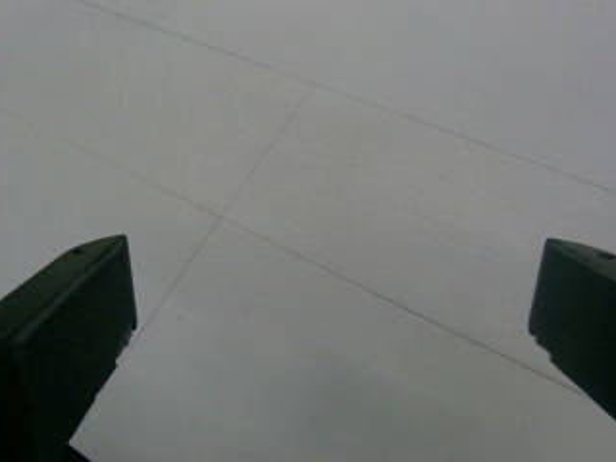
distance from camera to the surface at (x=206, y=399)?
0.163 metres
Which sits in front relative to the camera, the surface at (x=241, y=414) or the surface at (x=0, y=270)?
the surface at (x=241, y=414)
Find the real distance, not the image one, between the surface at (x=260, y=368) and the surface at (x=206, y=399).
0.024 metres
